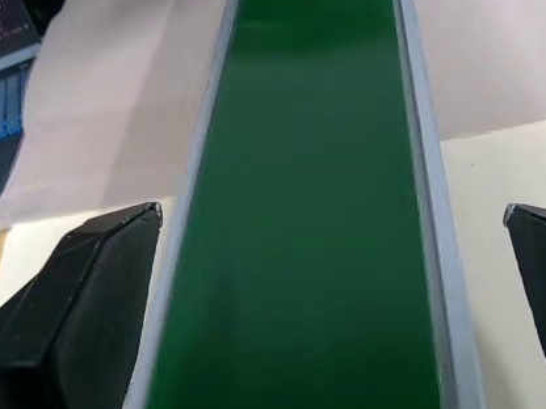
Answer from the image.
Point (315, 138) has a depth from the camera of 0.167 m.
Relative to the camera, point (365, 150) sits at a depth of 0.161 m.
The depth of point (376, 393) is 0.112 m.
The straight-line distance between point (315, 138) and point (83, 97) is 0.238 m.
Comparing how far point (219, 353) and point (51, 108) are from the camera, the farther is point (51, 108).
